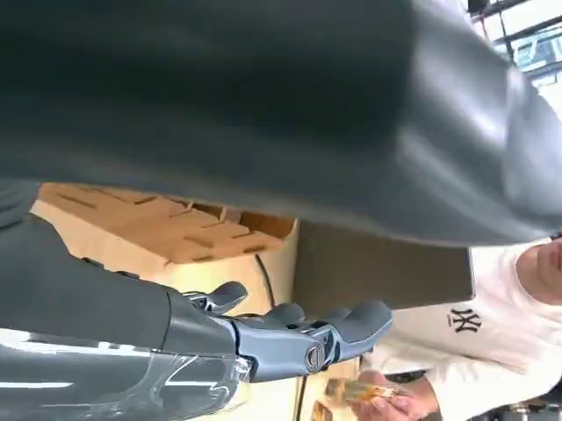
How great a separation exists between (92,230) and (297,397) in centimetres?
35.1

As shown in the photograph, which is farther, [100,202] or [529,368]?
[529,368]

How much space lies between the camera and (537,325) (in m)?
0.74

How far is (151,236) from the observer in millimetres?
326

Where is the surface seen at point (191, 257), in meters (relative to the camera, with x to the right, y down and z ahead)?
(-0.084, 0.044, 0.360)

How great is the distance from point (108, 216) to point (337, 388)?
1.426ft

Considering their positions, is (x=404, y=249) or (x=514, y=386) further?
(x=514, y=386)

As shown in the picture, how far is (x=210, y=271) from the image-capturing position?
428mm

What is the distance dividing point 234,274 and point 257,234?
0.17 m

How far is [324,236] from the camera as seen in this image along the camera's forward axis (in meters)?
0.52

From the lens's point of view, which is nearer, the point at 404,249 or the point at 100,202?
the point at 100,202

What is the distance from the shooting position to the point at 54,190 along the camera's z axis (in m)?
0.27

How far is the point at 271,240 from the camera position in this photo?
0.31 meters

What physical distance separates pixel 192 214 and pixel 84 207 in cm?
8.5

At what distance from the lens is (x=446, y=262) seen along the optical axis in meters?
0.35

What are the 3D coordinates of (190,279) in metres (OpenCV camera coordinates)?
(-0.095, 0.073, 0.402)

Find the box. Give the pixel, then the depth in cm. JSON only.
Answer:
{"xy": [171, 224], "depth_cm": 29.9}

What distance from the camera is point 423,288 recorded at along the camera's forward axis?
1.188 ft
